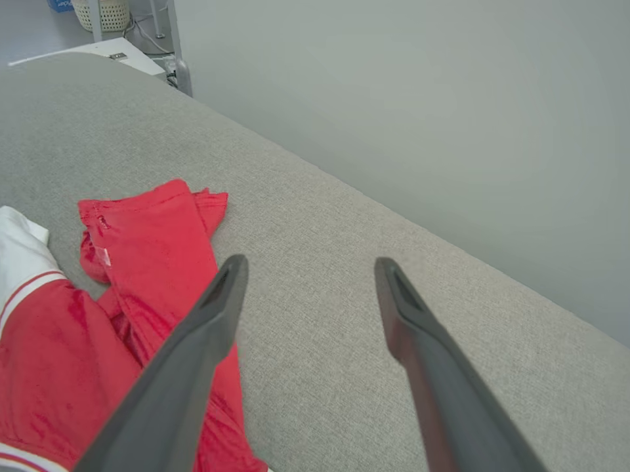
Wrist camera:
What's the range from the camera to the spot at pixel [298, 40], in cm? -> roughly 57 centimetres
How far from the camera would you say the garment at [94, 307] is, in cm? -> roughly 25 centimetres
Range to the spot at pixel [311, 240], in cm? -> roughly 37 centimetres
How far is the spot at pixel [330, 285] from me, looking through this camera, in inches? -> roughly 13 inches
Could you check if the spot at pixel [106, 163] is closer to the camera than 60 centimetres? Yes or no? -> yes
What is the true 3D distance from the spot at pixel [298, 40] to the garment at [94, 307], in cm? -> roughly 54 centimetres
